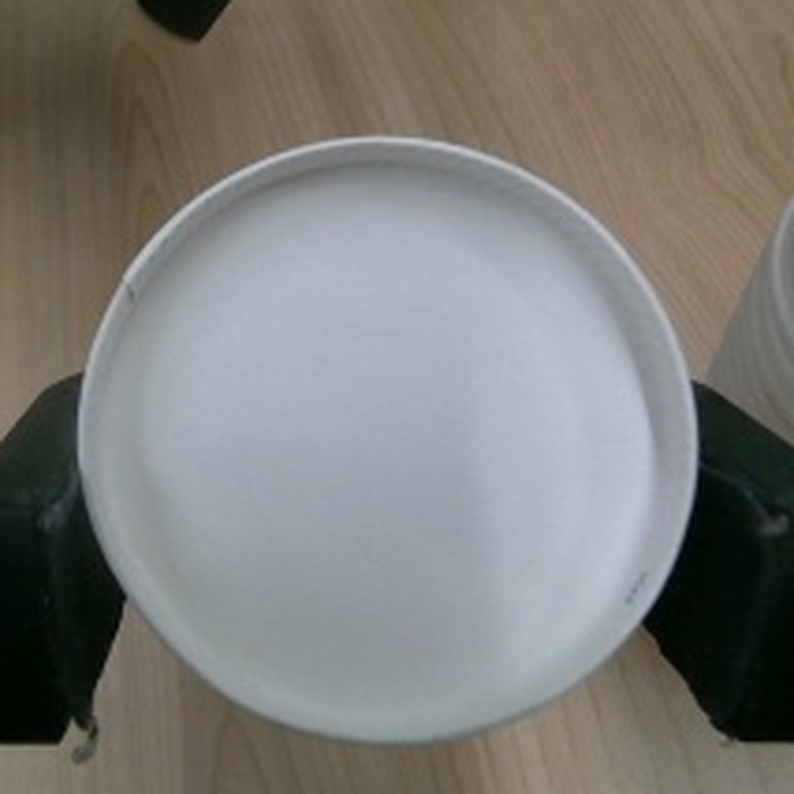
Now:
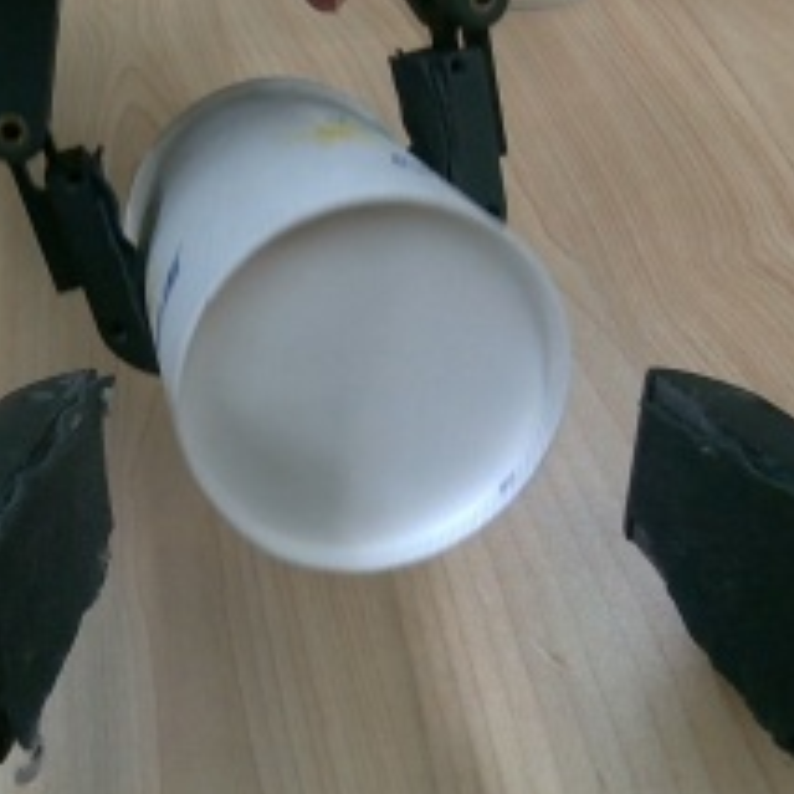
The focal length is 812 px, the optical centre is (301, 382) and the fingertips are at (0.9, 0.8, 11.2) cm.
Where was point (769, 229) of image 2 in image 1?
[724, 149]
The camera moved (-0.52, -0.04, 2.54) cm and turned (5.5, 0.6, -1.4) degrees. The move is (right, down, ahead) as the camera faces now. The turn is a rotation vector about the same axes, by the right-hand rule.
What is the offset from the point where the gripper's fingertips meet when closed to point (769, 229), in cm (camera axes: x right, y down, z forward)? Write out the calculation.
Match in image 1: (724, 149)
Lens distortion: small
With the camera's turn undone = (724, 149) rotated by (-5.5, -0.6, 1.4) degrees = (709, 242)
Shift in x = 709 - 769 = -60 px
Pixels from centre = 709 - 301 = 408 px
Depth = (focal length · move right - pixels from centre · move ahead) / shift = (812 · (-0.52) - 408 · 2.54) / (-60) = (-422.24 - 1036.32) / (-60) = -1458.56 / (-60) = 24.3 cm
Right of the camera = (x - centre x) · depth / focal length = (769 - 301) · 24.3 / 812 = 14.0 cm
Down from the camera = (y - centre y) · depth / focal length = (229 - 382) · 24.3 / 812 = -4.6 cm
From the fingertips = (right, down, depth) - fingertips = (14.0, -4.6, 24.3) - (0.9, 0.8, 11.2) = (13.1, -5.4, 13.1) cm
If I closed now, would that point be between the fingertips? no
